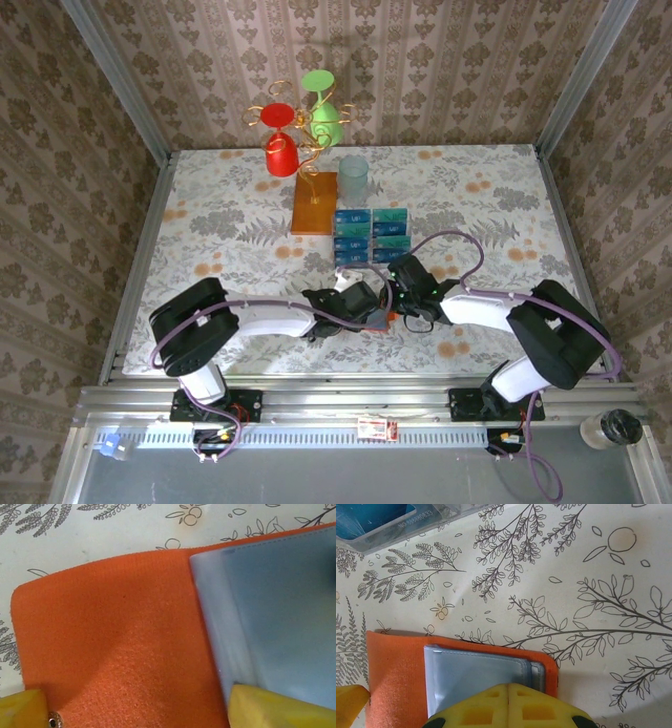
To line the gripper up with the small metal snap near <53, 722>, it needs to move 29 mm to the left.
